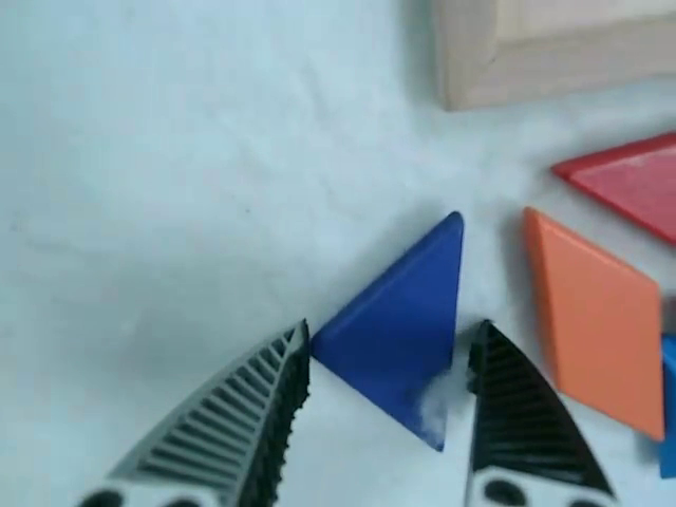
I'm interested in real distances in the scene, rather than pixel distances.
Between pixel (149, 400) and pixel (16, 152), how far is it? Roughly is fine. 72 mm
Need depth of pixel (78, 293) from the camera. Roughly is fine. 121 mm
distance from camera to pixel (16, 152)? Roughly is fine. 108 mm
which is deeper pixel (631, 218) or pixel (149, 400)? pixel (149, 400)
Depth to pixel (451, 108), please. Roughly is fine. 93 mm
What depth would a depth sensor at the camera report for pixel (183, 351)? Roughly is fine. 128 mm
